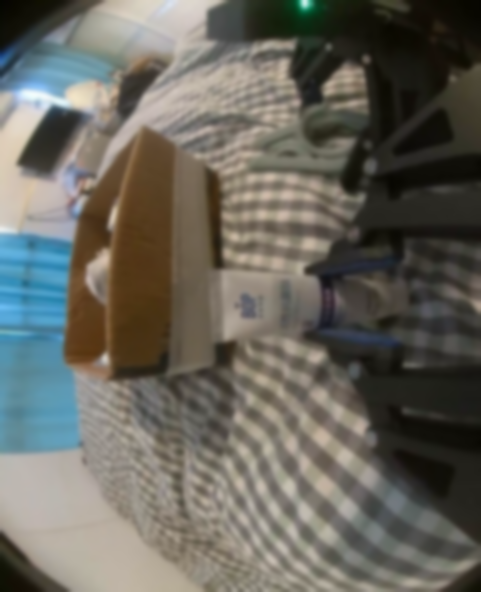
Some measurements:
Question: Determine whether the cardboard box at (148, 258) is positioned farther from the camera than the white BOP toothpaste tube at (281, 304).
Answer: yes

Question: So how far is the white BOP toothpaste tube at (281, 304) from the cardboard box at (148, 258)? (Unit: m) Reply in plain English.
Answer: ~0.090 meters

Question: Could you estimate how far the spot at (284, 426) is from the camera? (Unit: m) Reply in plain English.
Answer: Depth: 0.132 meters.

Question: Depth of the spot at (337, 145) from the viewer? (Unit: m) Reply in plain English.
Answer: Somewhere near 0.139 meters.

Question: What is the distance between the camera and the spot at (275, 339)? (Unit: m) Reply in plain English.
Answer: Somewhere near 0.158 meters.

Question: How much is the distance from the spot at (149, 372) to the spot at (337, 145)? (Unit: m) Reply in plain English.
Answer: ~0.209 meters

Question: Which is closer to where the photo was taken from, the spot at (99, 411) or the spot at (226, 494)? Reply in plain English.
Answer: Closer: the spot at (226, 494)

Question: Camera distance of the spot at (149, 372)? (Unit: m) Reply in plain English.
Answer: Its depth is about 0.119 meters.

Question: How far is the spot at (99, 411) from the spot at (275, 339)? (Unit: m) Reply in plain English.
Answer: About 0.444 meters, straight-line.

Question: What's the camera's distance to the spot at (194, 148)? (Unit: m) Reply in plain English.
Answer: It's 0.241 meters away.

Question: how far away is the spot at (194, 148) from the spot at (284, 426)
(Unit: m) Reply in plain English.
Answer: About 0.318 meters.

